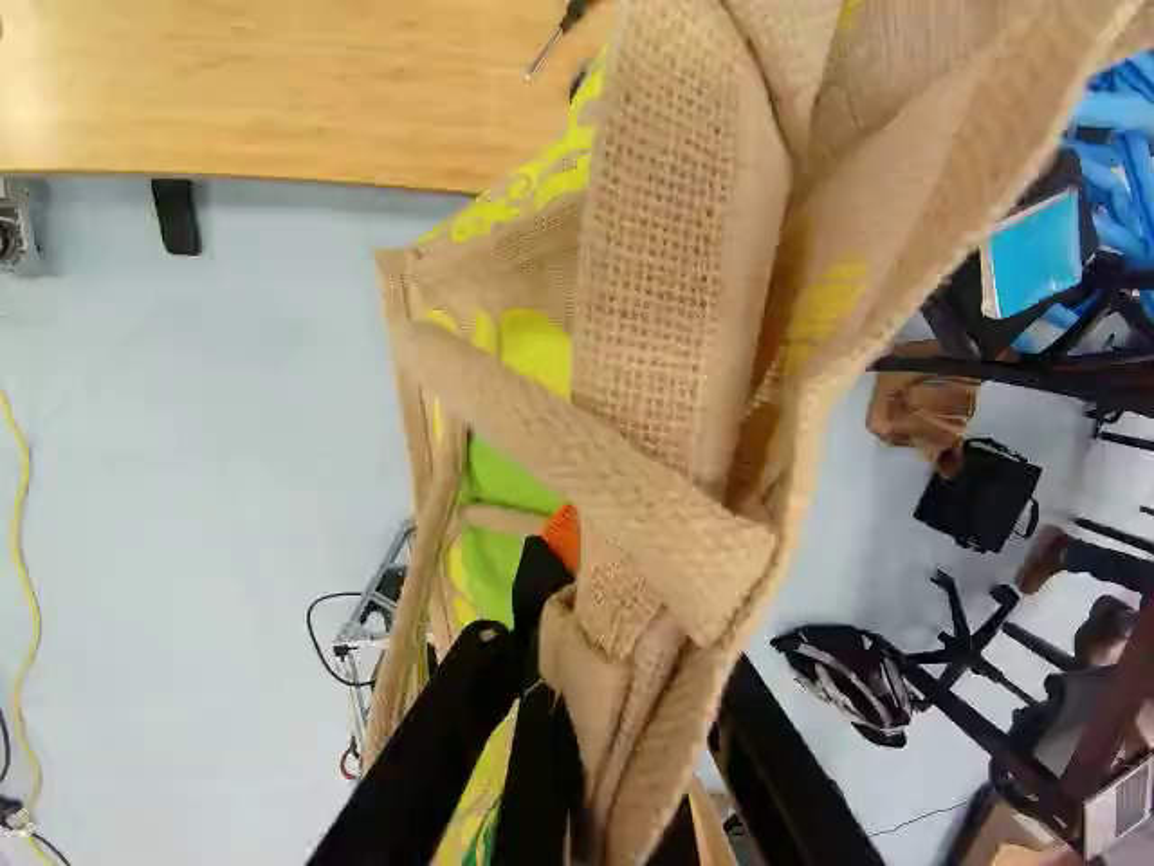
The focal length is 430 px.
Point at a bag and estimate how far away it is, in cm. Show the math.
Location: (976, 506)
Endpoints: (957, 544), (1014, 454)
Apparent size = √((1014 - 957)² + (544 - 454)²) = 107 px
Physical size ≈ 33.9 cm
Distance = focal length × physical size / apparent size = 430 × 33.9 / 107 = 136.2 cm
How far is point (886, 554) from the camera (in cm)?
158.8
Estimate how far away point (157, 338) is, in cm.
100.7
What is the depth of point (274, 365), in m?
1.070
